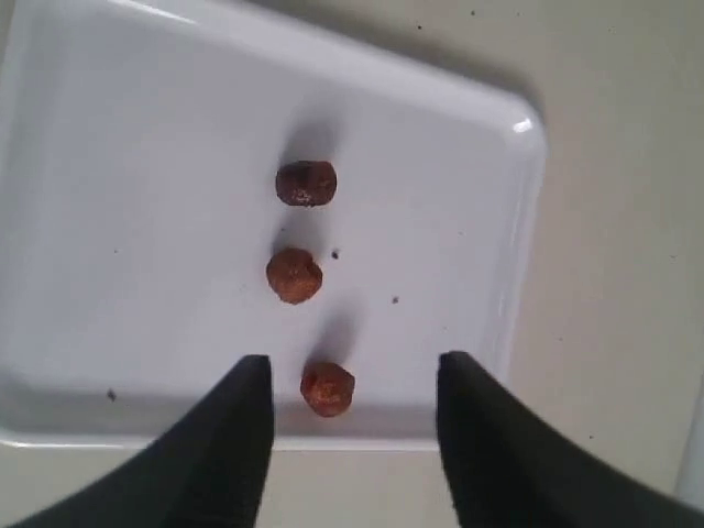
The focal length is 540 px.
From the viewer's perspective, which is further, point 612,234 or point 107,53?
point 612,234

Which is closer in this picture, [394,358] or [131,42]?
[131,42]

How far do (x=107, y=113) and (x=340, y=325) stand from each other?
0.14 metres

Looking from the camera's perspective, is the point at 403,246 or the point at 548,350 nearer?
the point at 403,246

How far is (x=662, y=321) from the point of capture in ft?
1.21

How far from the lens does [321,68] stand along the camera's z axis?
258mm

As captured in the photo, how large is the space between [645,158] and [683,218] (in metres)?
0.05

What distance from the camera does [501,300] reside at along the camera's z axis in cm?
31.1

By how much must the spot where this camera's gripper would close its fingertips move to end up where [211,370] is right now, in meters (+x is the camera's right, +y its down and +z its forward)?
(-0.065, 0.025, 0.130)

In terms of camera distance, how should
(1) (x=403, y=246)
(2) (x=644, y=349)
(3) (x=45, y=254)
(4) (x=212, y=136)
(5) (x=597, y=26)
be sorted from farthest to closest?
(2) (x=644, y=349)
(5) (x=597, y=26)
(1) (x=403, y=246)
(4) (x=212, y=136)
(3) (x=45, y=254)

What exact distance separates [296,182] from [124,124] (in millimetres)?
74

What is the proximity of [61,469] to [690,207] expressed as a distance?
397mm

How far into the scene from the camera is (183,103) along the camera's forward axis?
23.6 cm

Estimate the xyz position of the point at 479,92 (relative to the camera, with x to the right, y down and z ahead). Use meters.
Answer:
(0.069, -0.079, 0.290)

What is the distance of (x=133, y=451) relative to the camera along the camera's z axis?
0.24 meters

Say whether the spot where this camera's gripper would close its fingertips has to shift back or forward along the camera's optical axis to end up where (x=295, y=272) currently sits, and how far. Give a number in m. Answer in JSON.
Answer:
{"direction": "forward", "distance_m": 0.118}

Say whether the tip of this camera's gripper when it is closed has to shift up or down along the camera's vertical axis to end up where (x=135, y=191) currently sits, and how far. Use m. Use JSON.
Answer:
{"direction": "up", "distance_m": 0.055}

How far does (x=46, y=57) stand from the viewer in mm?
214

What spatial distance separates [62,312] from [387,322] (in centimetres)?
15.0

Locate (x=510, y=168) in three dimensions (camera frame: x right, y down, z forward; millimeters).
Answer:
(91, -41, 308)

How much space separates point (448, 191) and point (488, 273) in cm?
5.4

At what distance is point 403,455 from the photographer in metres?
0.30

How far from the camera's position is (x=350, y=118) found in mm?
267

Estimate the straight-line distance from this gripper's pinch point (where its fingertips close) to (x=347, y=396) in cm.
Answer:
13.8

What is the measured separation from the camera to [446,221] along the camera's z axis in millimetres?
293

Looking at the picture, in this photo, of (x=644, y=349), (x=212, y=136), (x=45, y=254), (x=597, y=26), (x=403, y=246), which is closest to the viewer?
(x=45, y=254)

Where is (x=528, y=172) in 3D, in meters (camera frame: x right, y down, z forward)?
(0.102, -0.040, 0.310)
